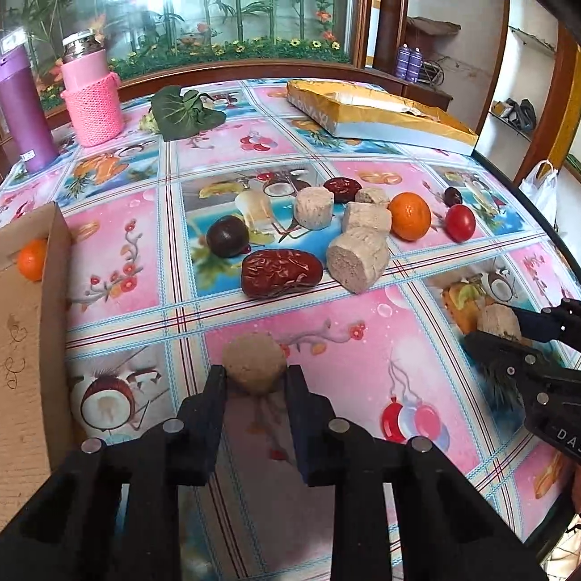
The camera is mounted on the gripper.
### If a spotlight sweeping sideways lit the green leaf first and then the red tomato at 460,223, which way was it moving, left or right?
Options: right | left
right

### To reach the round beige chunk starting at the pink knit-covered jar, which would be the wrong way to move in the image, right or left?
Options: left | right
left

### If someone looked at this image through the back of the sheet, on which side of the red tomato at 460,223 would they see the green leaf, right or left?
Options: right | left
right

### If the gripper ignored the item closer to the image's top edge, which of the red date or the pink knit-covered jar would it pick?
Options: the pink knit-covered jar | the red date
the red date

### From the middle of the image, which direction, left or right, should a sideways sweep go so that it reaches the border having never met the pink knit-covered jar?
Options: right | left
right

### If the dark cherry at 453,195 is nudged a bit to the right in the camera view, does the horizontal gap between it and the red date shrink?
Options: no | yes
no

